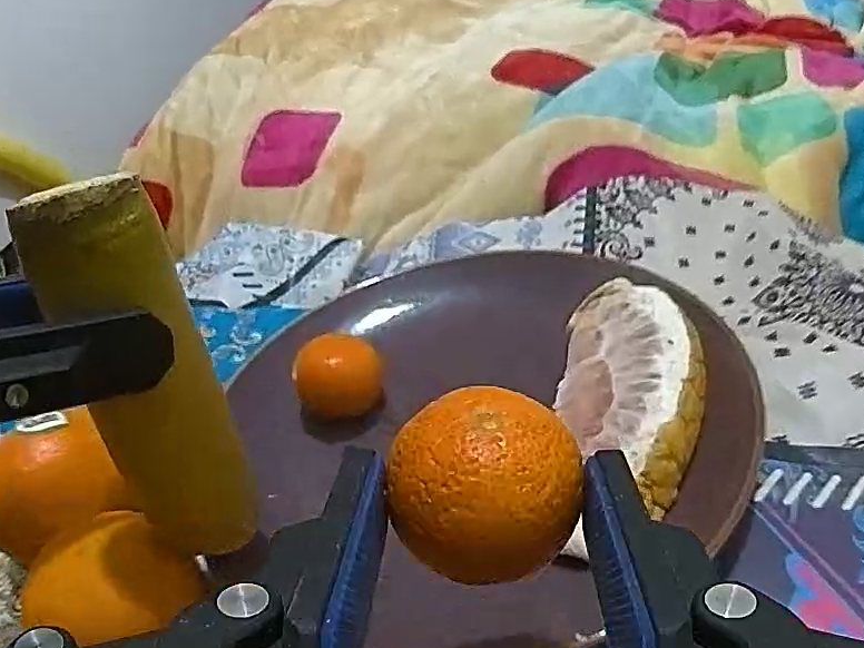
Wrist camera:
Question: Would a camera move just long enough to touch the small tangerine at [335, 378] be too short to touch the sugarcane?
1. no
2. yes
Answer: 1

Question: Of the small tangerine at [335, 378] and the sugarcane, is the sugarcane the one that isn't nearer the camera?
1. no
2. yes
Answer: 1

Question: Sweeping your eyes left to right across the picture, which one do you see second, the small tangerine at [335, 378] or the sugarcane?
1. the sugarcane
2. the small tangerine
Answer: 2

Question: If a cover slid in from the right edge of the image, would the small tangerine at [335, 378] be hidden after or before the sugarcane?
1. after
2. before
Answer: 2

